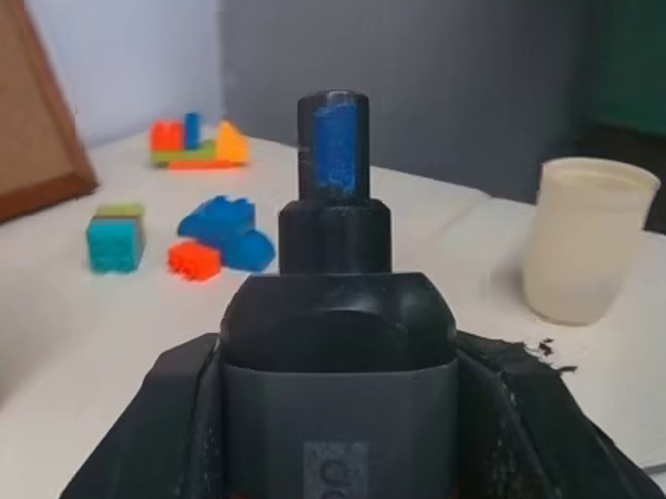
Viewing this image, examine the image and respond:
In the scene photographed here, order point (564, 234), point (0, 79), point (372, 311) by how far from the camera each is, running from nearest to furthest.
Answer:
point (372, 311)
point (564, 234)
point (0, 79)

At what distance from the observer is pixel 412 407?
0.259 feet

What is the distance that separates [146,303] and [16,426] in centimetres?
12.6

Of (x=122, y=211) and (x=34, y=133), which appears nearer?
(x=122, y=211)

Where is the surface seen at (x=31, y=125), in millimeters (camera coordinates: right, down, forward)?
(-266, -110, 543)

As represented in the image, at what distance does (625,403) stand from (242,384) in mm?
294

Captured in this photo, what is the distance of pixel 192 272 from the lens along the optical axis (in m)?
0.422

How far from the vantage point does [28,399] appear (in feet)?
0.991

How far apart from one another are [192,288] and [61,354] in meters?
0.103

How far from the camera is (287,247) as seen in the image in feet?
0.290

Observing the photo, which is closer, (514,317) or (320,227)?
(320,227)

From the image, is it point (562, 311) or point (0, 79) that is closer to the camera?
point (562, 311)

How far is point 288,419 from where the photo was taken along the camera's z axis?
79 mm

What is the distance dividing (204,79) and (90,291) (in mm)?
555

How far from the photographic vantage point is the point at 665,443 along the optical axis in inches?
11.54

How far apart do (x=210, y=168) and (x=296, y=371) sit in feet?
1.984

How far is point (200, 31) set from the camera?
861 millimetres

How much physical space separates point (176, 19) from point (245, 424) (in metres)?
0.824

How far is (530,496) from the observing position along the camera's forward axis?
0.066 meters

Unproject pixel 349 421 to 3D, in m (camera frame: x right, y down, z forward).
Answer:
(0.002, 0.022, 0.078)

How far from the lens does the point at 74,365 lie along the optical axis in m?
0.329

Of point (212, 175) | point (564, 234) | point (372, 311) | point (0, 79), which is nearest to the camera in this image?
point (372, 311)

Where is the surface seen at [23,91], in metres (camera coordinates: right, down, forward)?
(-0.271, -0.138, 0.541)
